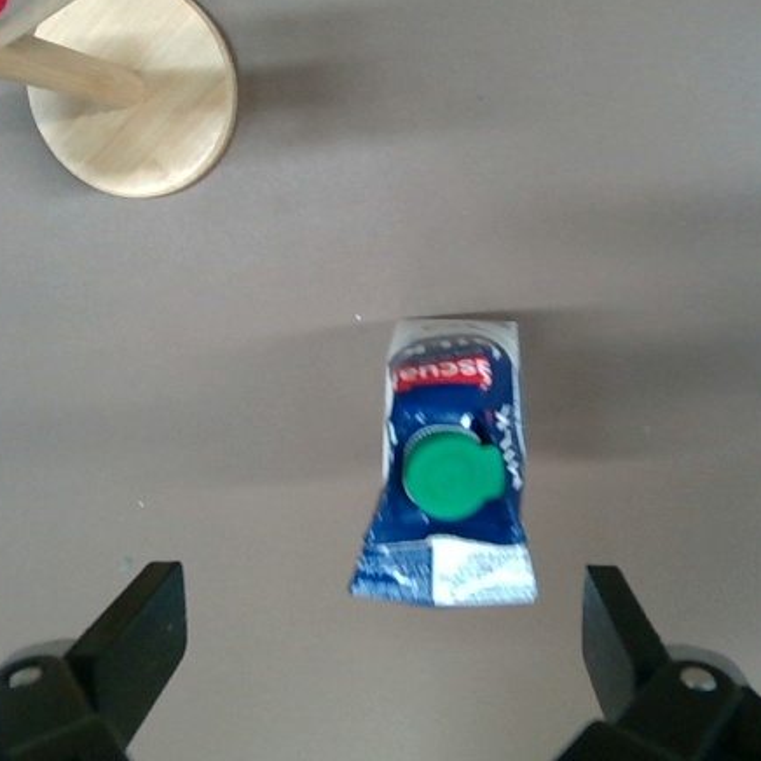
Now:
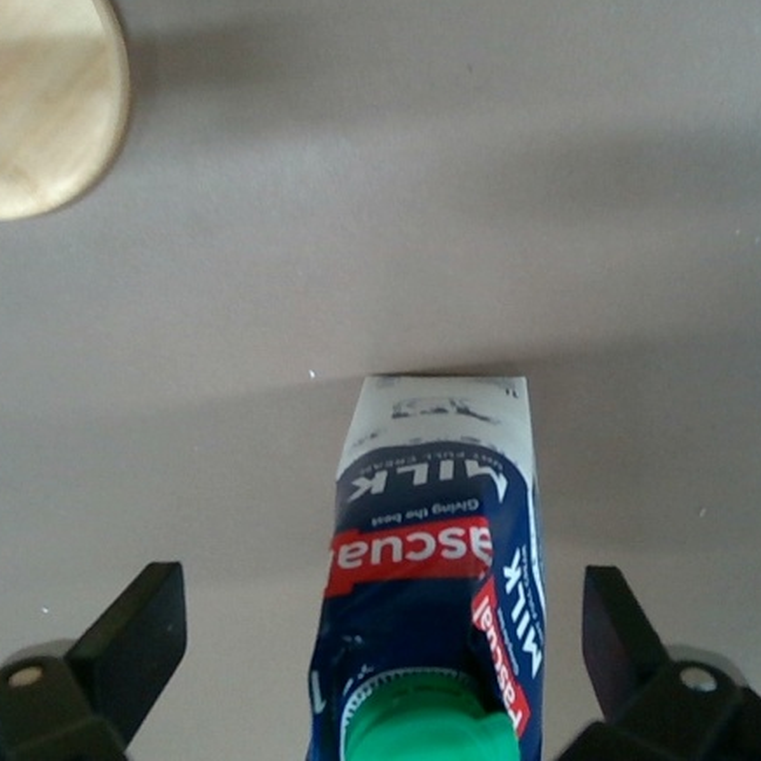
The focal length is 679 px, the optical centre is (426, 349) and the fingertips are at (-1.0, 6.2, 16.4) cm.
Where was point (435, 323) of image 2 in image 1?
[452, 282]
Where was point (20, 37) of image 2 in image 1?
[164, 69]
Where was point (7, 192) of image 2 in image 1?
[145, 177]
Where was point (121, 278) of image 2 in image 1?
[220, 242]
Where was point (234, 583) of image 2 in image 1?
[290, 482]
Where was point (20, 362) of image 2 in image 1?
[139, 304]
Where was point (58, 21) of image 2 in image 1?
[192, 59]
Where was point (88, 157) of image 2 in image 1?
[205, 154]
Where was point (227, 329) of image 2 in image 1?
[296, 282]
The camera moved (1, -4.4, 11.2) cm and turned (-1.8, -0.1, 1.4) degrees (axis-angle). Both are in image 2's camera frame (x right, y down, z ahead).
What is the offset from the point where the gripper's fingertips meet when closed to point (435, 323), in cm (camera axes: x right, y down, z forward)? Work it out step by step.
Same point in image 1: (452, 282)
Lens distortion: small
Corrected for the turn = (452, 282) rotated by (1.8, 0.1, -1.4) degrees = (451, 260)
Disparity in y = 260 - 323 = -63 px
Pixels from centre = 260 - 349 = -89 px
Depth = (focal length * move down - pixels from centre * move ahead) / disparity = (679 * (-4.4) - (-89) * 11.2) / (-63) = (-2987.6 - (-996.8)) / (-63) = -1990.8 / (-63) = 31.6 cm
Right of the camera = (x - centre x) * depth / focal length = (435 - 426) * 31.6 / 679 = 0.4 cm
Down from the camera = (y - centre y) * depth / focal length = (323 - 349) * 31.6 / 679 = -1.2 cm
Offset = (right, down, depth) - fingertips = (0.4, -1.2, 31.6) - (-1.0, 6.2, 16.4) = (1.4, -7.4, 15.2) cm
Between the fingers? no
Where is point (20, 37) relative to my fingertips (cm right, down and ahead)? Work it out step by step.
Same point in image 1: (164, 69)
Lens distortion: small
Corrected for the turn = (164, 69) rotated by (1.8, 0.1, -1.4) degrees = (155, 51)
Disparity in x = 155 - 20 = 135 px
Pixels from centre = 155 - 426 = -271 px
Depth = (focal length * move right - pixels from centre * move ahead) / disparity = (679 * 1 - (-271) * 11.2) / 135 = (679 - (-3035.2)) / 135 = 3714.2 / 135 = 27.5 cm
Right of the camera ~ -16.6 cm
Down from the camera ~ -12.9 cm
Offset = (right, down, depth) - fingertips = (-16.6, -12.9, 27.5) - (-1.0, 6.2, 16.4) = (-15.6, -19.1, 11.1) cm
Between the fingers? no
